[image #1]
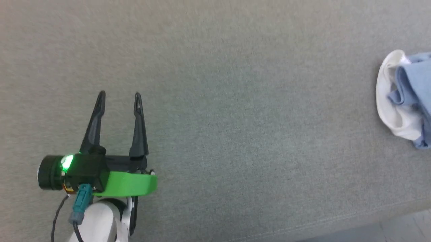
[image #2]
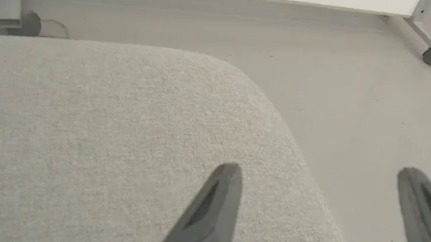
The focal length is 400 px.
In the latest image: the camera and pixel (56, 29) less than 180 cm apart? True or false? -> True.
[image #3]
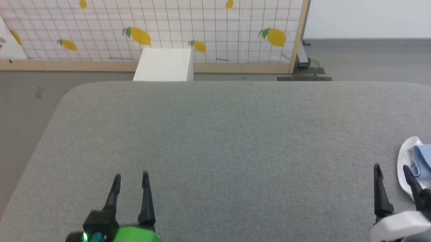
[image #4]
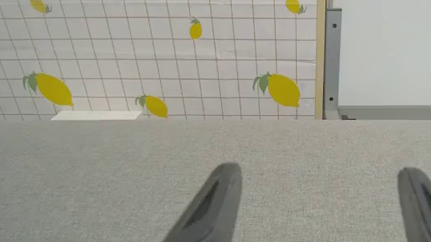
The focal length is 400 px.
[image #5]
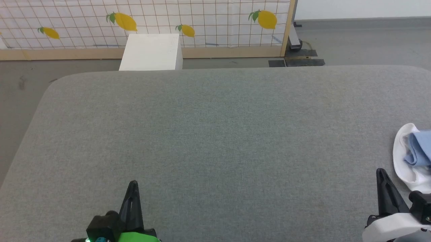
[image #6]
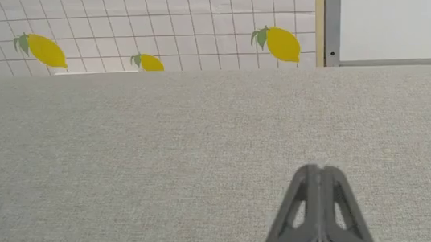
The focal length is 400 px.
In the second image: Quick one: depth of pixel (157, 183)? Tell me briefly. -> It's about 28.4 cm away.
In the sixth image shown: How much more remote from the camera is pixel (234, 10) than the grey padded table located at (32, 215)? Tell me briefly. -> Pixel (234, 10) is farther by 66.4 cm.
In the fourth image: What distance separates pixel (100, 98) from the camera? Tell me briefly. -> I'd estimate 113.3 cm.
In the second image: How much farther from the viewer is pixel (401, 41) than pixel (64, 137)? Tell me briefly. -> Around 104.9 cm deeper.
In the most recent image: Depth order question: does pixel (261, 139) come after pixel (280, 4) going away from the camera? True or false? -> False.
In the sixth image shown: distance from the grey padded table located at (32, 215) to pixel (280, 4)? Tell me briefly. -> Estimated: 77.3 cm.
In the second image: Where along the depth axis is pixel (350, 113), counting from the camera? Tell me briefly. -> About 100.9 cm.
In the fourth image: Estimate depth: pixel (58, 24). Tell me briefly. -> It's 105.2 cm away.
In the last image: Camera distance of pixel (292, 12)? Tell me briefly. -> Looks like 94.7 cm.
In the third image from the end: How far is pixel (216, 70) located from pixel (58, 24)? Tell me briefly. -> Just about 38.3 cm.
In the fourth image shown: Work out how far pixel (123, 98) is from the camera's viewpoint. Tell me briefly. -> Approximately 112.0 cm.
